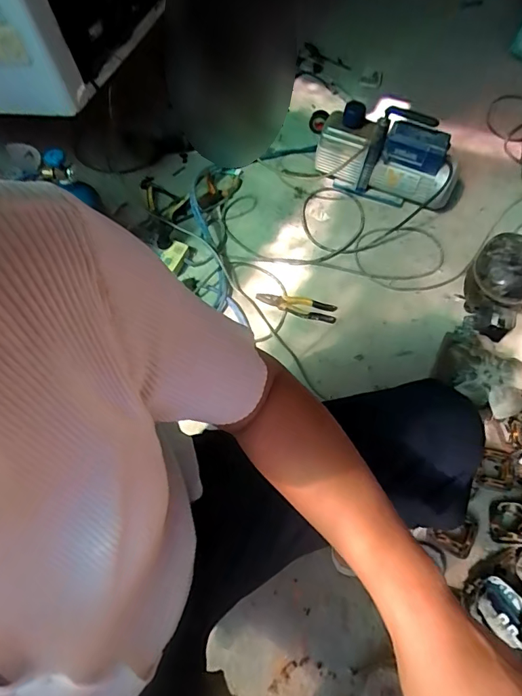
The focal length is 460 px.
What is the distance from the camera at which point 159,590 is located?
0.358 meters

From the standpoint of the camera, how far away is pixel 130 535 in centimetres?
29.0

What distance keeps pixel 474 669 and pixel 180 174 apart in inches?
50.38

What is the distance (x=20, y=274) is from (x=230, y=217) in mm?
1159

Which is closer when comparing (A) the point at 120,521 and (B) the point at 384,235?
(A) the point at 120,521

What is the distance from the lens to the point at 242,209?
50.22 inches

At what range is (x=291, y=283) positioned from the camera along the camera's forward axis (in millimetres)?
1174

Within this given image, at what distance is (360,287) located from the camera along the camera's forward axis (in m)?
1.164

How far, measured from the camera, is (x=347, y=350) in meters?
1.114

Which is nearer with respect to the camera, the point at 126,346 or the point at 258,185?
the point at 126,346

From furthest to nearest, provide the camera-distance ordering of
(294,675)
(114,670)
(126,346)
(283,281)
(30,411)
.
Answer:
(283,281)
(294,675)
(114,670)
(126,346)
(30,411)

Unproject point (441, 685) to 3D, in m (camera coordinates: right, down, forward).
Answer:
(0.104, 0.194, 0.264)

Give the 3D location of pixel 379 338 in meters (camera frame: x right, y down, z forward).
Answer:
(0.289, -0.022, 1.123)

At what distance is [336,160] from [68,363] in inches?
47.13

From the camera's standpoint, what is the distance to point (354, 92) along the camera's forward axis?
61.79 inches

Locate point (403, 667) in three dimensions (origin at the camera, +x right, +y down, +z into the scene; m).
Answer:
(0.086, 0.192, 0.276)

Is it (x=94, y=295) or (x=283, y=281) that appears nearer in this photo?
(x=94, y=295)

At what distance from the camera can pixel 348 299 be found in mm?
1156

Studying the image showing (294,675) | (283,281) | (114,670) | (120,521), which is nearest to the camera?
(120,521)

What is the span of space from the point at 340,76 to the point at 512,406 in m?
1.266

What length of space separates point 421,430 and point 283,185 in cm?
95.2

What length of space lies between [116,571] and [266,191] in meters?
1.146

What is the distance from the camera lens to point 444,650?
0.271m
